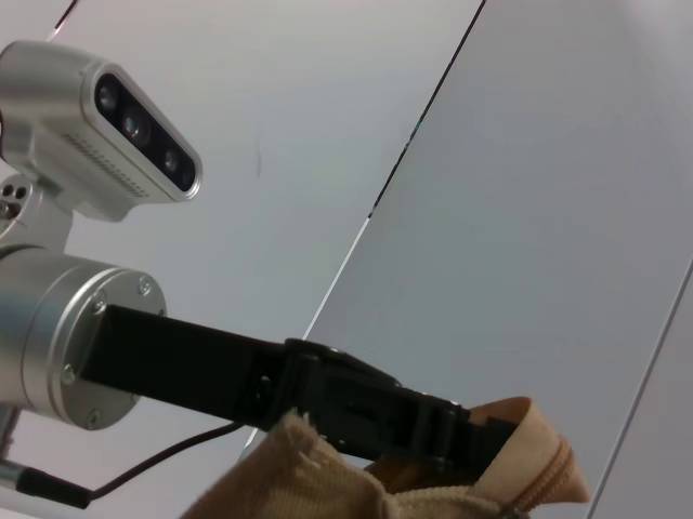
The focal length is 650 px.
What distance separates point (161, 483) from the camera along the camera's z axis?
694 millimetres

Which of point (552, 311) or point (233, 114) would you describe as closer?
point (552, 311)

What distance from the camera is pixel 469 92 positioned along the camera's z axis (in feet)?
2.669

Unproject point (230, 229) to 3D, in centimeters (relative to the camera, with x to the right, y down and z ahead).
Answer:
(-13.7, -3.5, 72.8)

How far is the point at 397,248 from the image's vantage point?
76.4 centimetres

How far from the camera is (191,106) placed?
68.7 cm

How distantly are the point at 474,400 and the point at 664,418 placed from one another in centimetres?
16.2

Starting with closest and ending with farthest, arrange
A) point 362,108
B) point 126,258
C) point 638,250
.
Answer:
point 638,250 < point 126,258 < point 362,108

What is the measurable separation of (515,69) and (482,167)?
135mm

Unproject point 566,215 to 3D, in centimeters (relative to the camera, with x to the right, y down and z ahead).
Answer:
(20.6, -4.4, 63.7)

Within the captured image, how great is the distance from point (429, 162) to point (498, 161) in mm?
99

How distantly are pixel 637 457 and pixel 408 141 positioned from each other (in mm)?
480

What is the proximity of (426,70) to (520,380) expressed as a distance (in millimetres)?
437

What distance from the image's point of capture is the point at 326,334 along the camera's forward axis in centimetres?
77.1

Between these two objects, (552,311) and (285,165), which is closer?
(552,311)

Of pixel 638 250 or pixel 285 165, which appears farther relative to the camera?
pixel 285 165

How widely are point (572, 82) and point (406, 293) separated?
29.0cm

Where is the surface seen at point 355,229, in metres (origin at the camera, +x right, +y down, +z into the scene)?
(0.003, -0.039, 0.815)

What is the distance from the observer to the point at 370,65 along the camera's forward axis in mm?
796

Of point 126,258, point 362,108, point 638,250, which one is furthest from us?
point 362,108

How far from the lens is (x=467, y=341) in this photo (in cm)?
64.0

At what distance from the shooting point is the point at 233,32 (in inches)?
27.57

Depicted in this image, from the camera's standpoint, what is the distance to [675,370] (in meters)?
0.507
